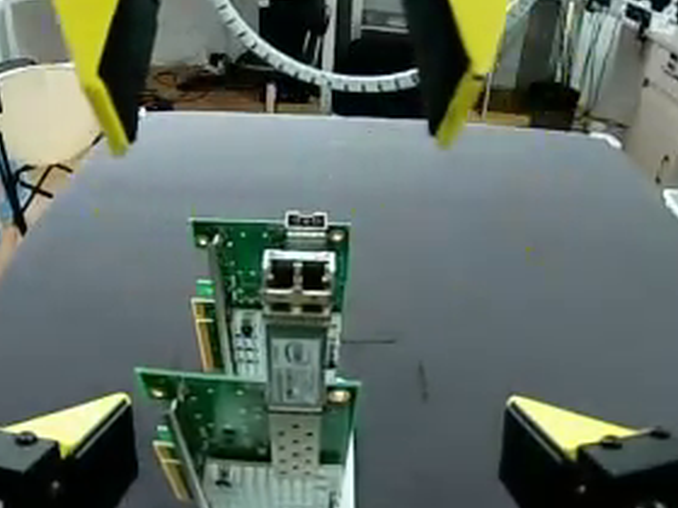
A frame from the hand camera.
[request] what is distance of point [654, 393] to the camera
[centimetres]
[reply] It's 31.4 centimetres away.
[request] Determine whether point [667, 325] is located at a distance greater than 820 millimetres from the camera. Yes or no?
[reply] no
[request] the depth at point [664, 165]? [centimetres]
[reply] It's roughly 168.1 centimetres from the lens.
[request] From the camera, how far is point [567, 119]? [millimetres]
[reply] That's 2275 millimetres.
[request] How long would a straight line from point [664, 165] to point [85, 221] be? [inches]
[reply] Close to 78.2 inches.
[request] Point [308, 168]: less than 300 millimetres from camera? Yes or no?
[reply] no
